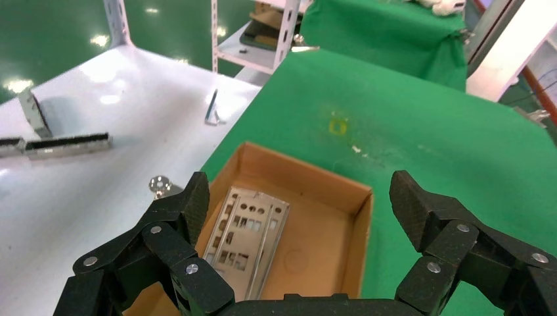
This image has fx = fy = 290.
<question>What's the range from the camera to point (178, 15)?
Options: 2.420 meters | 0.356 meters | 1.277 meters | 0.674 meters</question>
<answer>2.420 meters</answer>
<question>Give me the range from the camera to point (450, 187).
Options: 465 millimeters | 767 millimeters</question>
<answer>465 millimeters</answer>
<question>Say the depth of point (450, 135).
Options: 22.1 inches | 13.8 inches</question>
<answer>22.1 inches</answer>
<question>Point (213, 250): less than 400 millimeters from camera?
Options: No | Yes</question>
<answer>Yes</answer>
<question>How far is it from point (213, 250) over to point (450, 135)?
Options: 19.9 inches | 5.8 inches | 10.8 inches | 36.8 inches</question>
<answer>19.9 inches</answer>
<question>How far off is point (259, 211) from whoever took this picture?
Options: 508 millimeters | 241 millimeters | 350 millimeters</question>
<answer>350 millimeters</answer>
